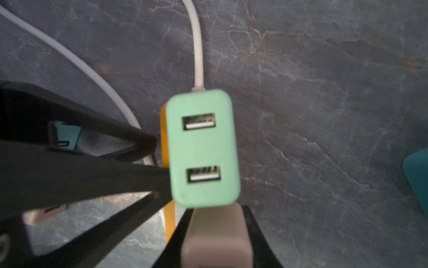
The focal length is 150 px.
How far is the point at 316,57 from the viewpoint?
0.426 feet

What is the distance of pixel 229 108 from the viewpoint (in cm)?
5.5

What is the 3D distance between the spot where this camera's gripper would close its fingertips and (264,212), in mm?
52

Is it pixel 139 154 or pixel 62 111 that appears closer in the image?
pixel 62 111

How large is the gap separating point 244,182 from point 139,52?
0.485ft

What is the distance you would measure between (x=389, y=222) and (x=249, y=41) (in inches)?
6.97

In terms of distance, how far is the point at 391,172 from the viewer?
11.9cm

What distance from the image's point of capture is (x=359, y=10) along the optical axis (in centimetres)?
13.0

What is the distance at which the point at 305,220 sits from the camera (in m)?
0.121

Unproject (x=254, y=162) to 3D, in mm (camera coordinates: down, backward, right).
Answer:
(26, -127, 33)

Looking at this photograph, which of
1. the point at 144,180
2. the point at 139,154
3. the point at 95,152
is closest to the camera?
the point at 144,180

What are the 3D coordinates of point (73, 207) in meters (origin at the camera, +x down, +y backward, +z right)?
(0.067, -0.137, -0.131)

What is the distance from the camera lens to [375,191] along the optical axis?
0.119 m

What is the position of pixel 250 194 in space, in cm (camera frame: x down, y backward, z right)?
(5.1, -12.6, 2.8)

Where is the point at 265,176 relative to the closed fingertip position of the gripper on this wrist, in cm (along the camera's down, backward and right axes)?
(-1.4, -3.1, 4.2)

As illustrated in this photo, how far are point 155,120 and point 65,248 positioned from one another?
0.092 metres

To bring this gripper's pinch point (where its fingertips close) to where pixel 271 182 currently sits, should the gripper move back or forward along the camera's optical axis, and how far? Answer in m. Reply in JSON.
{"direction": "forward", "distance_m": 0.031}

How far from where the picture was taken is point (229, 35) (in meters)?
0.137

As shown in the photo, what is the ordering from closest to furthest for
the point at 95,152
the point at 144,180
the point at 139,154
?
the point at 144,180 < the point at 139,154 < the point at 95,152

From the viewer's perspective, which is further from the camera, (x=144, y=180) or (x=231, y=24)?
(x=231, y=24)

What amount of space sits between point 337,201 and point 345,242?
2.9cm

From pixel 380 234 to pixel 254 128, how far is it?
12.2cm

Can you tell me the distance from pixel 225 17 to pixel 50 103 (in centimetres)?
14.2

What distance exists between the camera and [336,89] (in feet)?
0.415

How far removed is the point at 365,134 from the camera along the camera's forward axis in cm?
12.2

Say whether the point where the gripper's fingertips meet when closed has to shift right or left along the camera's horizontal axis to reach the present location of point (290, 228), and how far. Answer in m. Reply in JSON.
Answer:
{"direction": "right", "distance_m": 0.061}

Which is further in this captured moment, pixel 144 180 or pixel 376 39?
pixel 376 39
